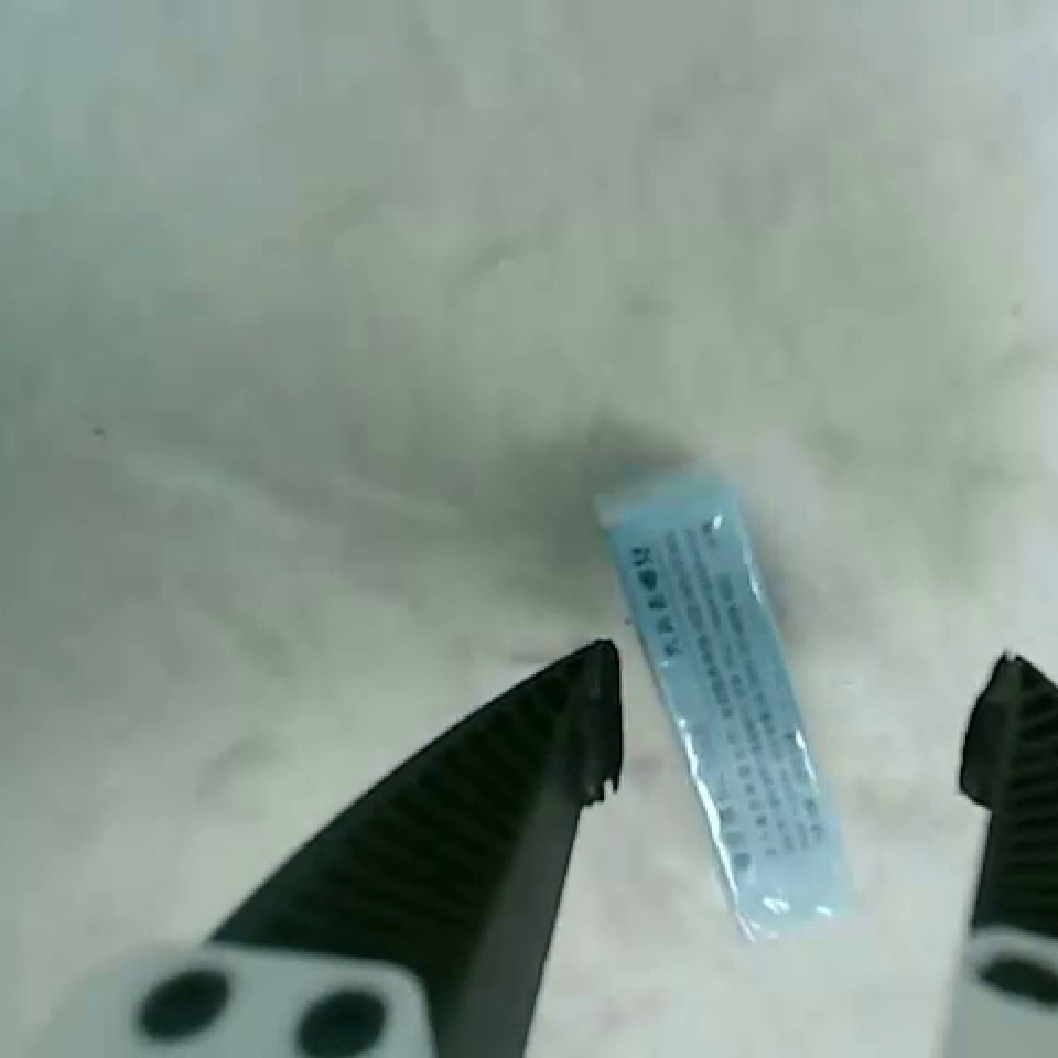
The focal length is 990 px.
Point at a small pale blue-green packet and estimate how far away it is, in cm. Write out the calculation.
Position in the image: (721, 706)
Edges: (660, 477), (795, 926)
Span in the image = √((795 - 660)² + (926 - 477)²) = 469 px
Physical span ≈ 7.1 cm
Distance = focal length × physical span / span in the image = 990 × 7.1 / 469 = 15.0 cm
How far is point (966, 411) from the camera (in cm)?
14.1
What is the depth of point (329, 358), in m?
0.131
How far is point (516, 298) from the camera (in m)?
0.131
